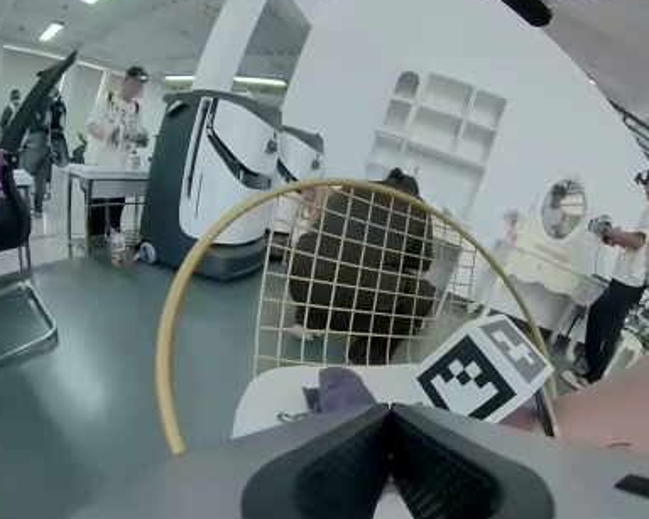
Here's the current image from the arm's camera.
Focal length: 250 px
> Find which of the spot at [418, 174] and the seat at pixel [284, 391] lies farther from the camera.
spot at [418, 174]
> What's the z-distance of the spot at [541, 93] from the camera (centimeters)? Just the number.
152
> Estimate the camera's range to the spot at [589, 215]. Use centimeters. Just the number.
154
